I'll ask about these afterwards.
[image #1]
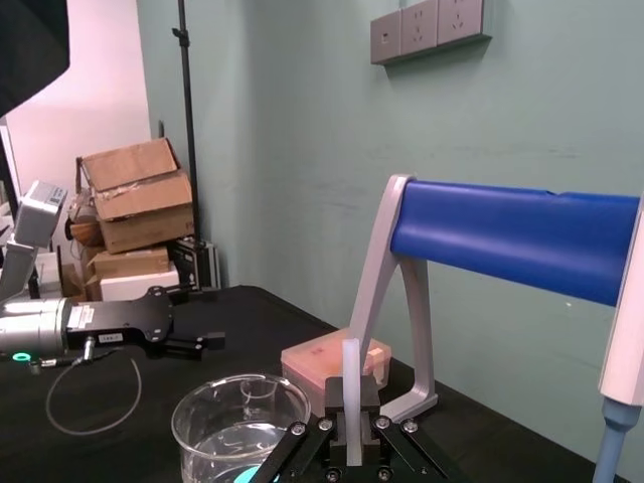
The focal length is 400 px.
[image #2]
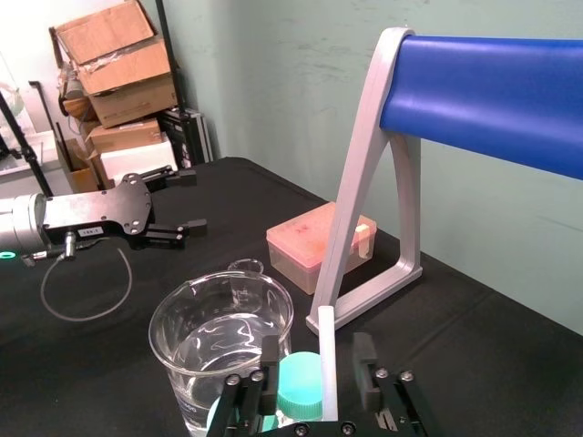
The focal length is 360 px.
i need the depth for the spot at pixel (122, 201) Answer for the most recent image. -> The camera is 36.2 cm from the spot at pixel (122, 201).
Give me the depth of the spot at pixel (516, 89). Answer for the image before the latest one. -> 64.9 cm from the camera.
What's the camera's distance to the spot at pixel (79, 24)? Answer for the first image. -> About 218.3 cm from the camera.
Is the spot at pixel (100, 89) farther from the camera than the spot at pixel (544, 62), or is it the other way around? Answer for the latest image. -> Farther: the spot at pixel (100, 89)
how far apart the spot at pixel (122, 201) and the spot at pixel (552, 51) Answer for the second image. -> Roughly 36.5 cm in a straight line.
